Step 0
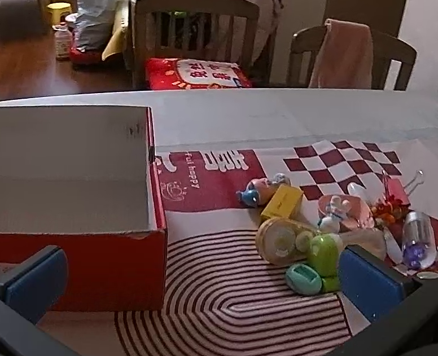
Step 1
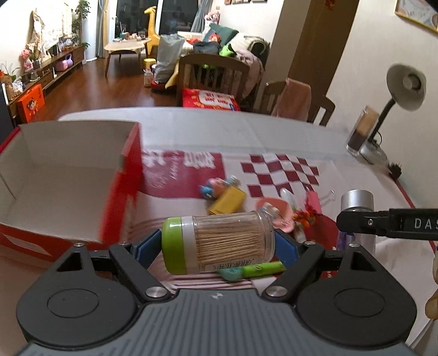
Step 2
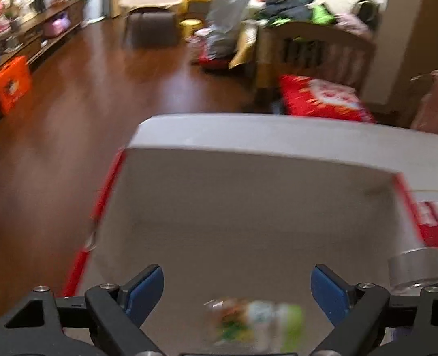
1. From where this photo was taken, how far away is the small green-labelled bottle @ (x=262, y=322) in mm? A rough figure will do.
216 mm
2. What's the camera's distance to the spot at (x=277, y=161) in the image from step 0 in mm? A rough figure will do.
609 mm
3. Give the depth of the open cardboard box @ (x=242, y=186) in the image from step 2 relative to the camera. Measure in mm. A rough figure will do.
300 mm
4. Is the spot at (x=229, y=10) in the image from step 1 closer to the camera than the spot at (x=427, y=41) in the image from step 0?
No
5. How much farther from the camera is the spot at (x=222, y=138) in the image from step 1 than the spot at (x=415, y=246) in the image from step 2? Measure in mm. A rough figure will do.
272 mm
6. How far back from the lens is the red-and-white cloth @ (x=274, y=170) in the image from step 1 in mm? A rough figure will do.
431 mm
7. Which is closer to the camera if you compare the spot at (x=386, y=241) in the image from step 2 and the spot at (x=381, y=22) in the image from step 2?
The spot at (x=386, y=241) in the image from step 2
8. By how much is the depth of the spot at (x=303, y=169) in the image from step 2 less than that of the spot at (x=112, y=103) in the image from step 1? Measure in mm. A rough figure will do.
1692 mm
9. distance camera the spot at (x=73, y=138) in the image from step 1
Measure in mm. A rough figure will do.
300 mm
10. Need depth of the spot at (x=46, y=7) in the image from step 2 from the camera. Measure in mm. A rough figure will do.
2655 mm
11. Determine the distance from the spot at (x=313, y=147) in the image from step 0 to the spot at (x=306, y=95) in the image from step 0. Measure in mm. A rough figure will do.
197 mm
